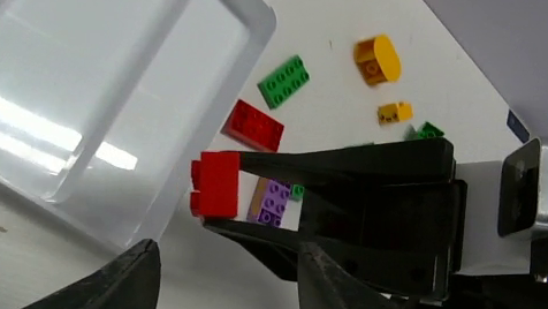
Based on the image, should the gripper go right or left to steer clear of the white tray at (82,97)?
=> right
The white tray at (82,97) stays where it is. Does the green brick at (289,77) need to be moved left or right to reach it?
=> left
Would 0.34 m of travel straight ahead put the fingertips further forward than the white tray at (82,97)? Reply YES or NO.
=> YES
